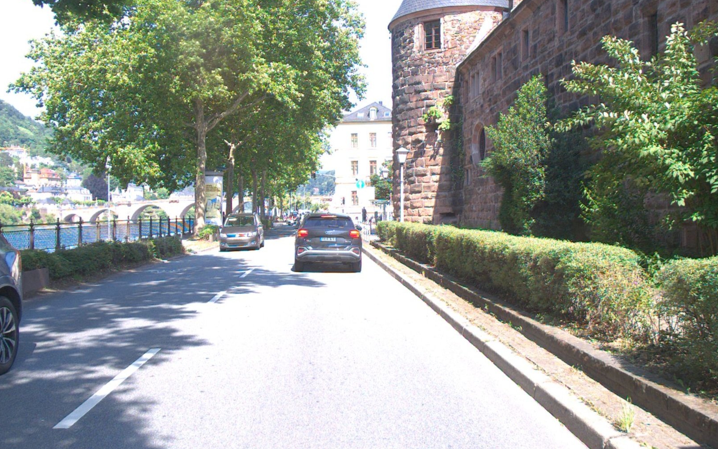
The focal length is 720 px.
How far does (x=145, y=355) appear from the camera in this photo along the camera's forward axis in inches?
299

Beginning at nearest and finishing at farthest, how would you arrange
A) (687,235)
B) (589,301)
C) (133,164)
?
(589,301) → (687,235) → (133,164)

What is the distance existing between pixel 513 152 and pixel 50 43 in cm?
3010

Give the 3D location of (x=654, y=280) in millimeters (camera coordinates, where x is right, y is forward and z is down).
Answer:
(2671, 6597, 482)

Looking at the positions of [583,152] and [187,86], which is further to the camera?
[187,86]

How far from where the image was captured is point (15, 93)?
37649 millimetres

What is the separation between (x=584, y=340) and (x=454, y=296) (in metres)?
5.00

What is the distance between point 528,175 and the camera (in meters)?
21.3

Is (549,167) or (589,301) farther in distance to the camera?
(549,167)

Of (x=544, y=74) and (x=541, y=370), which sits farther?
(x=544, y=74)

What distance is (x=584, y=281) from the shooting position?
746 cm

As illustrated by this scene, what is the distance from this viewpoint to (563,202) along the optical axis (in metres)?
21.3

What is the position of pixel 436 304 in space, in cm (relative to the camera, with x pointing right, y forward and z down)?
(122, 1153, 121)

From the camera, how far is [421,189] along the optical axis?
129 ft

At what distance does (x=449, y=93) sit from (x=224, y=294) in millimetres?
27330

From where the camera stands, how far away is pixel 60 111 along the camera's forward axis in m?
42.2

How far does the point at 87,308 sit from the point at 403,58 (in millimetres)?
30978

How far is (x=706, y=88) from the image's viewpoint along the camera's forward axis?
42.4 ft

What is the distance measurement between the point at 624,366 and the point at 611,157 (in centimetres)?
978

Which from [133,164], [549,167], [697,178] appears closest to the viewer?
[697,178]

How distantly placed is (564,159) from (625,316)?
15063 millimetres

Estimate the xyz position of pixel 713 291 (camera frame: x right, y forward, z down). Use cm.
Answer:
(230, 475, 41)

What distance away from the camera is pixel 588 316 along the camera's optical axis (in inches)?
313
